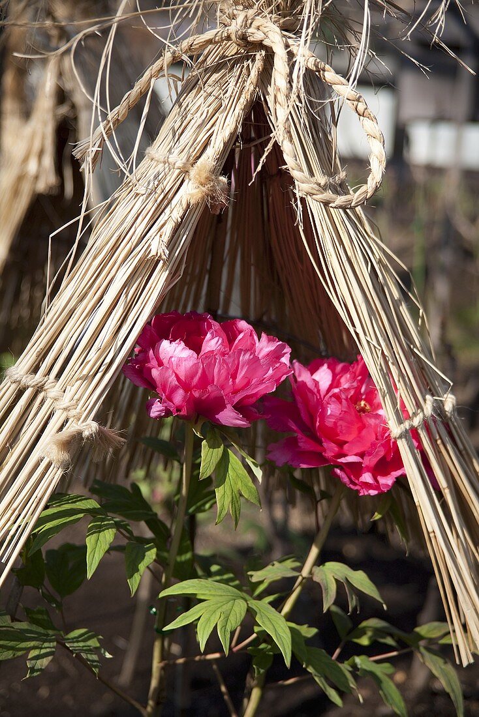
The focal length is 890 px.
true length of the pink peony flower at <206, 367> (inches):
6
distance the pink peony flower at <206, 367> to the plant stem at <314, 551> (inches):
10
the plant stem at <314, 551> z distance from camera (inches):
38
